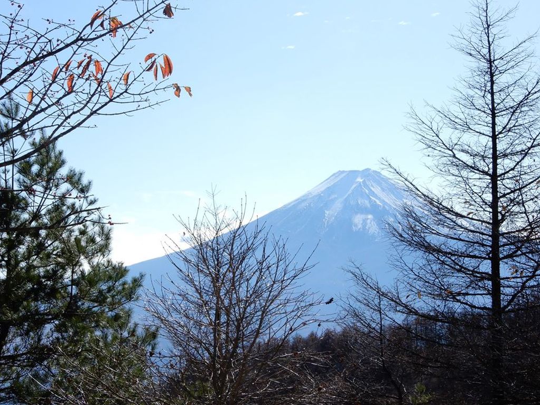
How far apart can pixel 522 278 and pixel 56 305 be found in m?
6.74

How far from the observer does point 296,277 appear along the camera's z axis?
616 cm

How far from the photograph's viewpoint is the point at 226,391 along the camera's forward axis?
5.65m

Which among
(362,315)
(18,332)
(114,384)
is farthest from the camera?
(362,315)

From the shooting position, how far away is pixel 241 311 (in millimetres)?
6031

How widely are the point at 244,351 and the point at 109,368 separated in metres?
1.38

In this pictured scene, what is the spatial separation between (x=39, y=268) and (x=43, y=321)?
2.52ft

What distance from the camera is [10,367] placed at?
7.53 m

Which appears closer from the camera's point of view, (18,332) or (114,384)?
(114,384)

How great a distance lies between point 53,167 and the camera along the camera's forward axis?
8.12 m

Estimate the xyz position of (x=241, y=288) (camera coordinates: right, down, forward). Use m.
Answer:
(-0.32, 0.97, 6.14)

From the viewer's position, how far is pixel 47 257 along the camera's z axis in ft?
26.2

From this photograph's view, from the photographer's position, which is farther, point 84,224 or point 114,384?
point 84,224

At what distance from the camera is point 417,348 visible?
361 inches

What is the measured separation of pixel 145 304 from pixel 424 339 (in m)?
4.54

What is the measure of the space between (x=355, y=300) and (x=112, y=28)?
315 inches

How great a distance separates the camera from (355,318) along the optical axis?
380 inches

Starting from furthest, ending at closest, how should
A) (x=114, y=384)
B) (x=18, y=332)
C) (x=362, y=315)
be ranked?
(x=362, y=315) → (x=18, y=332) → (x=114, y=384)

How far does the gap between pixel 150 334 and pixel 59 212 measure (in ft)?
7.40

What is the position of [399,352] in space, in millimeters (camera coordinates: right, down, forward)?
(2154, 2508, 9141)

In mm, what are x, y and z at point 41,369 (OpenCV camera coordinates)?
(-3189, 2334, 7648)

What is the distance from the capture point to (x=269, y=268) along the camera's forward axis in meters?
6.07

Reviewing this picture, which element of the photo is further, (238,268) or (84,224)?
(84,224)
